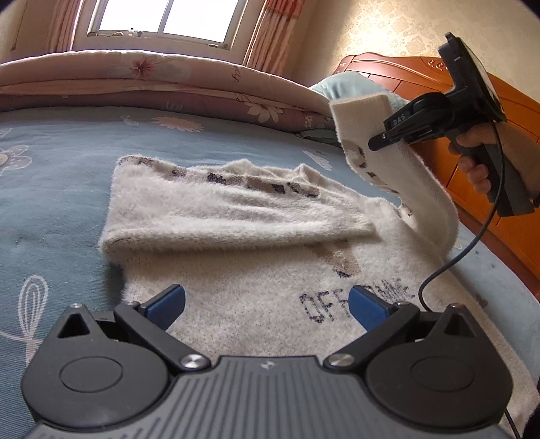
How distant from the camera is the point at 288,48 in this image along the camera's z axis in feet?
6.31

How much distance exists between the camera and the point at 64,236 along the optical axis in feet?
0.60

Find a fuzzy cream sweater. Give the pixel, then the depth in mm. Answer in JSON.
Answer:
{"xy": [257, 270], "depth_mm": 223}

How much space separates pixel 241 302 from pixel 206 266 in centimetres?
4.5

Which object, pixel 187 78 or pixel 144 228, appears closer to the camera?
pixel 144 228

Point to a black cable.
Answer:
[476, 241]

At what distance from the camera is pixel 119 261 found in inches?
7.02

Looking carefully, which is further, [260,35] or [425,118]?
[260,35]

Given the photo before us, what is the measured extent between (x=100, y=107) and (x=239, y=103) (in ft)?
1.61

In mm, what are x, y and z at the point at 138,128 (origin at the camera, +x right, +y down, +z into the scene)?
(-296, -231, 495)

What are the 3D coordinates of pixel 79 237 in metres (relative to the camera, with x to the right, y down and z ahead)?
(-0.179, 0.009, 0.192)

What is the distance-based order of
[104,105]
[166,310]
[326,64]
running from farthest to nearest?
[326,64] > [104,105] > [166,310]

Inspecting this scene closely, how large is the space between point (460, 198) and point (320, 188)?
27.25 inches

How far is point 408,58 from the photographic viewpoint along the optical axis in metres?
0.99

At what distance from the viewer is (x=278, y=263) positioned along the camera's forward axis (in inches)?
9.49

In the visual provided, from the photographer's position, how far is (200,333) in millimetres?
152

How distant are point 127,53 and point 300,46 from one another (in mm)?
2066

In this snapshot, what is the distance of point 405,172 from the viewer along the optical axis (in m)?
0.29

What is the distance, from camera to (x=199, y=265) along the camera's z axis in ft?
0.67
